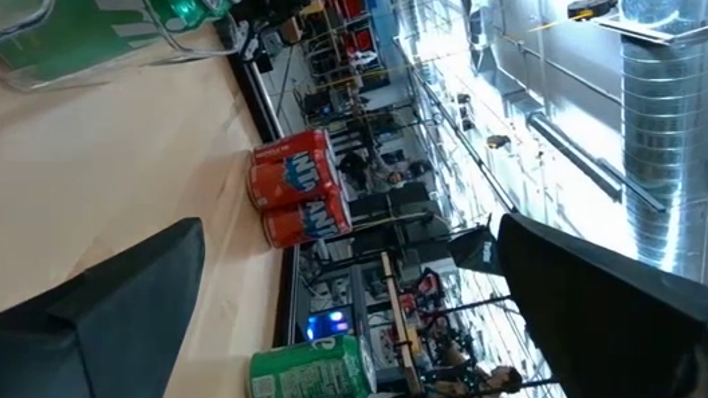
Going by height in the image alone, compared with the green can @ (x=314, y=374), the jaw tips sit higher.
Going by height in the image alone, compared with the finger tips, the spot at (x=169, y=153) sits higher.
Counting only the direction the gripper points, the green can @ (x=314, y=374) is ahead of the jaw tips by 238 mm.
